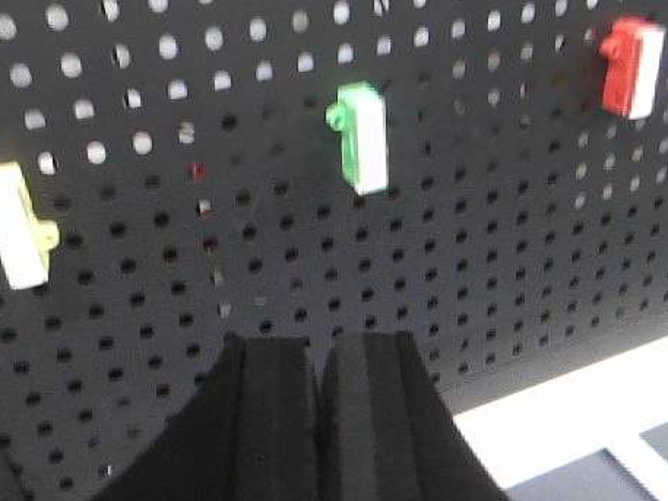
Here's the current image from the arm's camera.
- Which sits in front relative to the camera, the spot at (193,441) or the spot at (636,298)?
- the spot at (193,441)
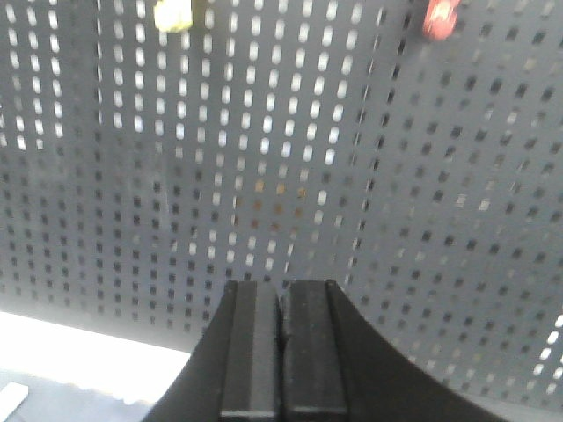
- Which sits in front relative to the camera, the spot at (49,283) or the spot at (291,187)?
- the spot at (291,187)
